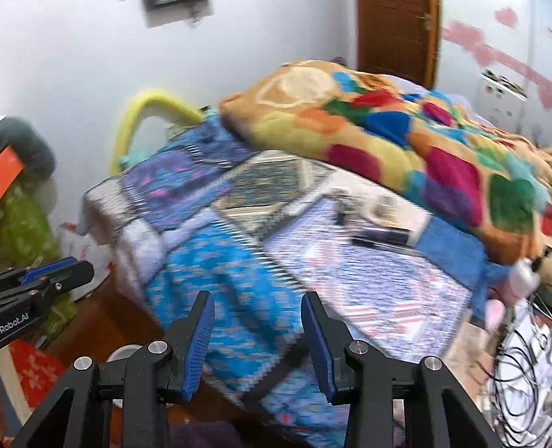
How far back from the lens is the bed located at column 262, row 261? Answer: 0.387 metres
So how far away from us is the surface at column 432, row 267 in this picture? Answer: 0.352 metres
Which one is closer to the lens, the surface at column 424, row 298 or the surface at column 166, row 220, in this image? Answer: the surface at column 424, row 298
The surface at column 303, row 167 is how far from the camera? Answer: 0.551 metres
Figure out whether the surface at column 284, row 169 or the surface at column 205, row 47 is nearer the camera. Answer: the surface at column 284, row 169
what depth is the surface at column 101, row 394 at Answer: 0.053 metres
